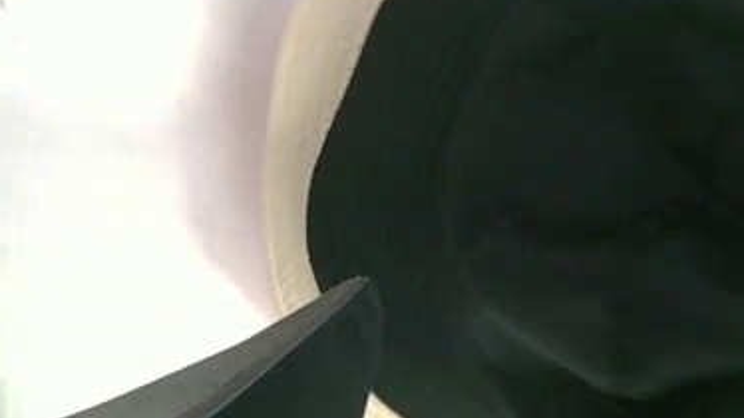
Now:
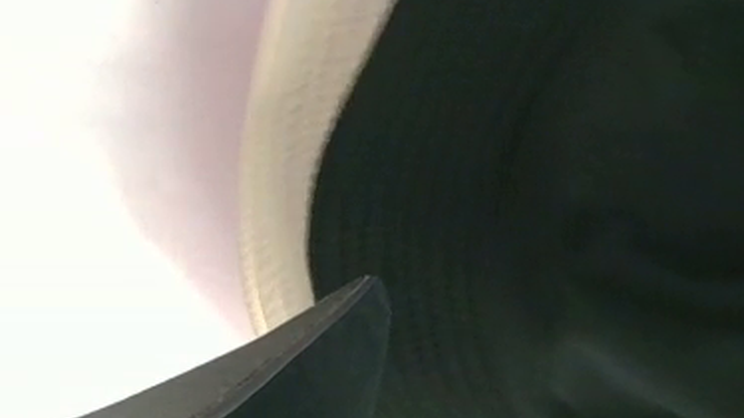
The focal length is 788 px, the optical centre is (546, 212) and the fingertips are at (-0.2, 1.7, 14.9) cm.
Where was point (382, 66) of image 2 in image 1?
[346, 103]
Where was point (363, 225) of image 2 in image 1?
[344, 237]
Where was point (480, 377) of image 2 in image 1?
[437, 349]
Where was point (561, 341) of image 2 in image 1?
[477, 309]
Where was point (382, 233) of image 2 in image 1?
[358, 243]
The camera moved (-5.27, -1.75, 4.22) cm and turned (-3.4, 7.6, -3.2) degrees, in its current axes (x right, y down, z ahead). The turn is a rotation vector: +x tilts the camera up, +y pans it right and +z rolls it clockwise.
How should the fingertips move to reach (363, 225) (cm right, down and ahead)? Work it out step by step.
In image 1: (344, 237)
Lens distortion: small
With the camera's turn undone = (344, 237) rotated by (3.4, -7.6, 3.2) degrees = (228, 175)
Parallax in x = 228 - 363 = -135 px
Pixels from centre = 228 - 546 = -318 px
Depth = (focal length * move right - pixels from centre * move ahead) / parallax = (788 * (-5.27) - (-318) * 4.22) / (-135) = (-4152.76 - (-1341.96)) / (-135) = -2810.8 / (-135) = 20.8 cm
Right of the camera = (x - centre x) * depth / focal length = (363 - 546) * 20.8 / 788 = -4.8 cm
Down from the camera = (y - centre y) * depth / focal length = (225 - 212) * 20.8 / 788 = 0.3 cm
Offset = (right, down, depth) - fingertips = (-4.8, 0.3, 20.8) - (-0.2, 1.7, 14.9) = (-4.6, -1.4, 5.9) cm
Would closing now pinch that exact spot? no
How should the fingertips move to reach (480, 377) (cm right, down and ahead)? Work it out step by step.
In image 1: (437, 349)
Lens distortion: small
With the camera's turn undone = (437, 349) rotated by (3.4, -7.6, 3.2) degrees = (323, 295)
Parallax in x = 323 - 480 = -157 px
Pixels from centre = 323 - 546 = -223 px
Depth = (focal length * move right - pixels from centre * move ahead) / parallax = (788 * (-5.27) - (-223) * 4.22) / (-157) = (-4152.76 - (-941.06)) / (-157) = -3211.7 / (-157) = 20.5 cm
Right of the camera = (x - centre x) * depth / focal length = (480 - 546) * 20.5 / 788 = -1.7 cm
Down from the camera = (y - centre y) * depth / focal length = (377 - 212) * 20.5 / 788 = 4.3 cm
Offset = (right, down, depth) - fingertips = (-1.7, 4.3, 20.5) - (-0.2, 1.7, 14.9) = (-1.5, 2.6, 5.6) cm
Would closing now pinch that exact spot? no
